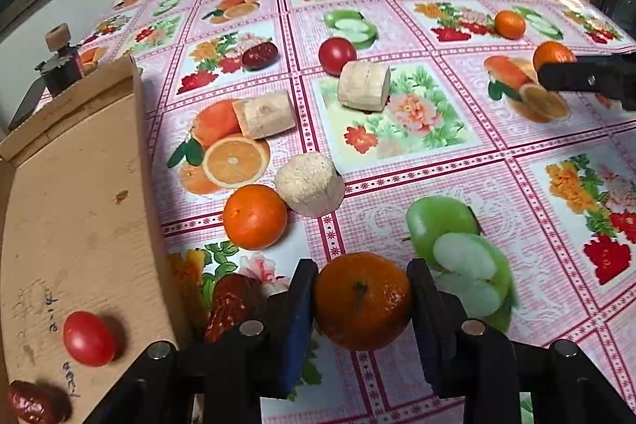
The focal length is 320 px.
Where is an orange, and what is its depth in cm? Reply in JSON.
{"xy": [255, 214], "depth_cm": 14.4}
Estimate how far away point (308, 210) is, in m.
0.164
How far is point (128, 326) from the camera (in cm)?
12.6
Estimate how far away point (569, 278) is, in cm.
14.4
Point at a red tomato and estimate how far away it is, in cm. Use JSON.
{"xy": [335, 52], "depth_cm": 22.4}
